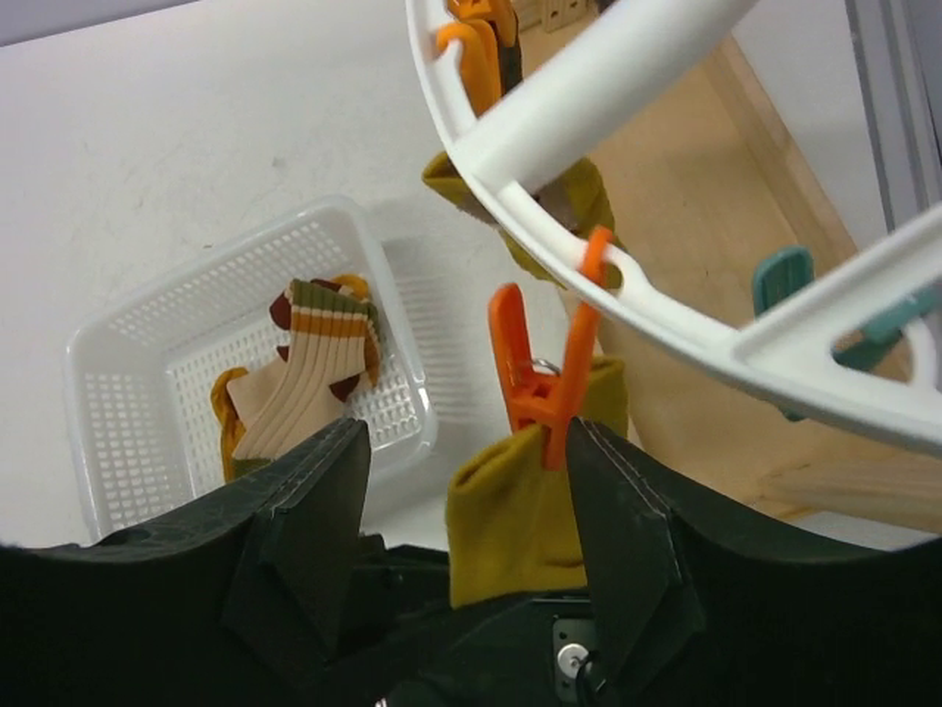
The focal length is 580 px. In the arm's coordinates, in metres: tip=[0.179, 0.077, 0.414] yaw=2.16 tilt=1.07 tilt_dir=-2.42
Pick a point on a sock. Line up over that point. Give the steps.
Sock: pixel (508, 511)
Going straight down, the gripper lands at: (563, 450)
Error right in the picture ≈ 0.004 m
Error up in the picture ≈ -0.026 m
Picture right, in the arm's axes = (cos(yaw), sin(yaw)) = (cos(2.16), sin(2.16)) = (-0.556, 0.831)
Picture up, in the arm's axes = (-sin(yaw), cos(yaw)) = (-0.831, -0.556)
Move = error right * picture right + error up * picture up = 0.004 * (-0.556, 0.831) + (-0.026) * (-0.831, -0.556) = (0.019, 0.018) m
New position = tip + move = (0.179, 0.077) + (0.019, 0.018) = (0.198, 0.095) m
Distance to move = sqrt(0.019^2 + 0.018^2) = 0.026 m
Lined up already (within 0.02 m)? 0.026 >= 0.02, so no
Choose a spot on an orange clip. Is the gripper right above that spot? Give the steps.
Orange clip: pixel (545, 398)
Going straight down, the gripper lands at: (563, 450)
Error right in the picture ≈ 0.021 m, after correcting for the viewing angle (in raw pixels, the point is left of the landing spot)
Error up in the picture ≈ 0.009 m
Picture right, in the arm's axes = (cos(yaw), sin(yaw)) = (cos(2.16), sin(2.16)) = (-0.556, 0.831)
Picture up, in the arm's axes = (-sin(yaw), cos(yaw)) = (-0.831, -0.556)
Move = error right * picture right + error up * picture up = 0.021 * (-0.556, 0.831) + 0.009 * (-0.831, -0.556) = (-0.019, 0.012) m
New position = tip + move = (0.179, 0.077) + (-0.019, 0.012) = (0.160, 0.089) m
Distance to move = sqrt((-0.019)^2 + 0.012^2) = 0.022 m
Lined up (within 0.02 m)? 0.022 >= 0.02, so no
